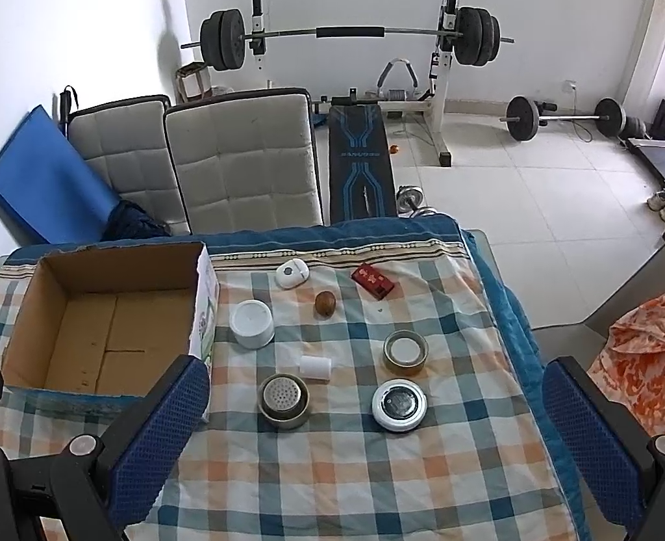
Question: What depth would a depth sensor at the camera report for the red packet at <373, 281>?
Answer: 64.6 cm.

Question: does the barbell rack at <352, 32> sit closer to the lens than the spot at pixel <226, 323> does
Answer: No.

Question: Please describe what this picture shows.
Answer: An open cardboard box and several small objects rest on a checked cloth between two dark blue gripper pads, with weightlifting equipment and cushioned grey panels in the background.

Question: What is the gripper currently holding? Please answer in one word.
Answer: Nothing

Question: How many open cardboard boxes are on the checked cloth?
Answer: There is one open cardboard box on the cloth.

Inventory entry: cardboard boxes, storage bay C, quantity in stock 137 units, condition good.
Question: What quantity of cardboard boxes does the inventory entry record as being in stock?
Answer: 137 units

